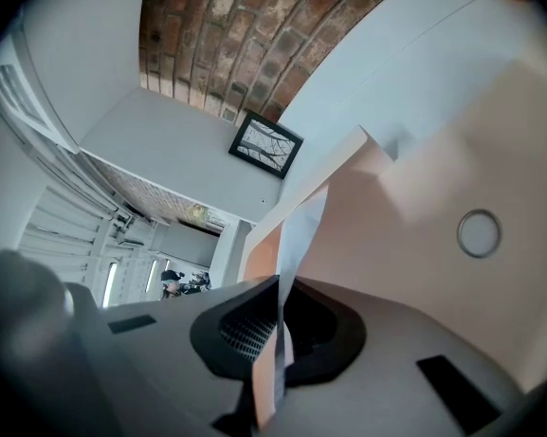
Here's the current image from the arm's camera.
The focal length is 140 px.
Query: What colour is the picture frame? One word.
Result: Black
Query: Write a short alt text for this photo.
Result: A tilted wide-angle view of a gripper at a thin, pale sheet-like item in a room with a brick wall.
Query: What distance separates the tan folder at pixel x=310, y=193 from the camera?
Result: Approx. 11.8 centimeters
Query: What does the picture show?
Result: A gripper's grey and black parts fill the bottom of the view, with a peach-toned flat item, a small ring, a framed picture and a brick wall beyond.
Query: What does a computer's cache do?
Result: It keeps frequently used data close at hand so it can be accessed faster.
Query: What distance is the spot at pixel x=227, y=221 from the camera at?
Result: Approx. 103.8 centimeters
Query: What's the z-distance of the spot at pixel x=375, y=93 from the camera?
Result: Approx. 13.8 centimeters
